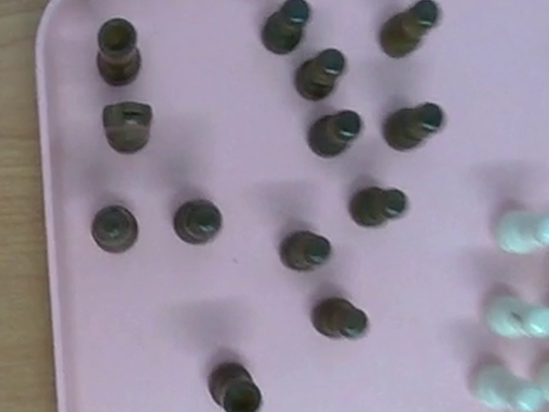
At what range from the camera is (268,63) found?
0.260 m

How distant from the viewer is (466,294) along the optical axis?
0.268 meters

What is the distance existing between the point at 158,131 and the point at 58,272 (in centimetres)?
6.5

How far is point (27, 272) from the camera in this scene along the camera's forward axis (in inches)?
9.33

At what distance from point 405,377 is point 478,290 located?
4.4 centimetres

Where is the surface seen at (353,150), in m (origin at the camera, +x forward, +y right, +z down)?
(0.264, 0.029, -0.021)

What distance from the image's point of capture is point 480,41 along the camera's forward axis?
0.278 metres

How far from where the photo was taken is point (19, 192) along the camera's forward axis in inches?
9.40

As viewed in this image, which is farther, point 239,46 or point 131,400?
point 239,46

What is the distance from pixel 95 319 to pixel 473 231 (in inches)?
5.86

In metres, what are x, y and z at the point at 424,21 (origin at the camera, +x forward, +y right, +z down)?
(0.246, 0.051, -0.063)

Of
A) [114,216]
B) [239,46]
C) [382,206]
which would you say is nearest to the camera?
[114,216]

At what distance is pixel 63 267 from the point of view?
0.774ft

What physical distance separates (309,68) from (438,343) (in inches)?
4.53

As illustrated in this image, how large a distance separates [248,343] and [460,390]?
0.277ft

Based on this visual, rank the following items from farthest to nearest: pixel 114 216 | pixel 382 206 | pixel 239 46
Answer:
pixel 239 46 > pixel 382 206 > pixel 114 216

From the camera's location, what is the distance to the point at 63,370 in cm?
22.3

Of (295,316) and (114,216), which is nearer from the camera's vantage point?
(114,216)

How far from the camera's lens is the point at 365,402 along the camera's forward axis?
25.7 cm

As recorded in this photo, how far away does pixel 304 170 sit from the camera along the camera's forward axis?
0.259m

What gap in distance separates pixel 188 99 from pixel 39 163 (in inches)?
2.42

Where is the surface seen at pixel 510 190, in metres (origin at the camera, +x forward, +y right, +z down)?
(0.275, 0.090, -0.005)
